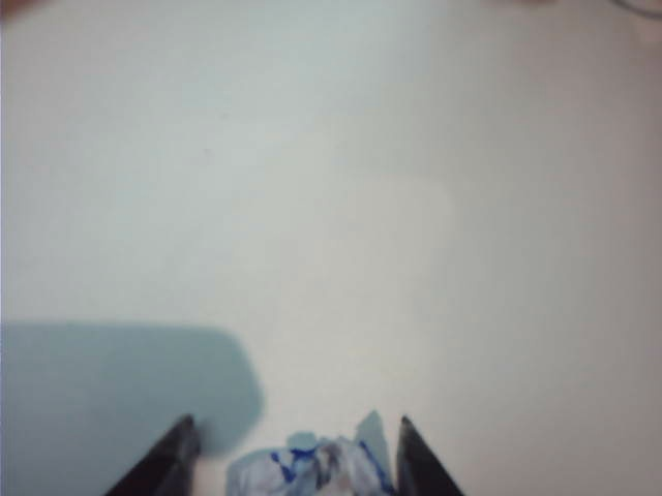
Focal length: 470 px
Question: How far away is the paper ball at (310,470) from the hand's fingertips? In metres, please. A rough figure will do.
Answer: Around 0.02 m

